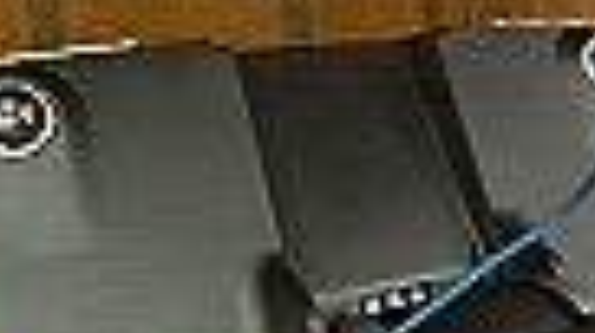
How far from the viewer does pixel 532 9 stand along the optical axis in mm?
979

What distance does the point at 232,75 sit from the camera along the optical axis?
1.553 feet

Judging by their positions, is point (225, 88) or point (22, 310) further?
point (225, 88)

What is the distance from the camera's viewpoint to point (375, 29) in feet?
2.869

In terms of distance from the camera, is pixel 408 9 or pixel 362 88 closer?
pixel 362 88

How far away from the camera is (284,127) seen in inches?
20.16

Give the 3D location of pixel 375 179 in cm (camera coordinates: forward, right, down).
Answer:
(51.5, 6.7, 1.2)

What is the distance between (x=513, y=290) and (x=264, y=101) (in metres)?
0.254

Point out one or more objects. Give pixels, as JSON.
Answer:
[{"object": "blue wire", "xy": [500, 257]}]

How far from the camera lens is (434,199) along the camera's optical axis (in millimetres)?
523

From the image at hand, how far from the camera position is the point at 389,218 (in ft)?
1.645

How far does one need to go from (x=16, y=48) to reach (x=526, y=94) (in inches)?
22.51

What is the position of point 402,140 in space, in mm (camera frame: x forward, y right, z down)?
(542, 94, -23)

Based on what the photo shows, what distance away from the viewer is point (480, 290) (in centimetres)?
40.0

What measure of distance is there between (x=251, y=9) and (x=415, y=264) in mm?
472

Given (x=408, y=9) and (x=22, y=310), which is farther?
(x=408, y=9)

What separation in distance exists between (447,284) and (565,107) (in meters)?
0.213

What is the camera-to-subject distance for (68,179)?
1.356 ft
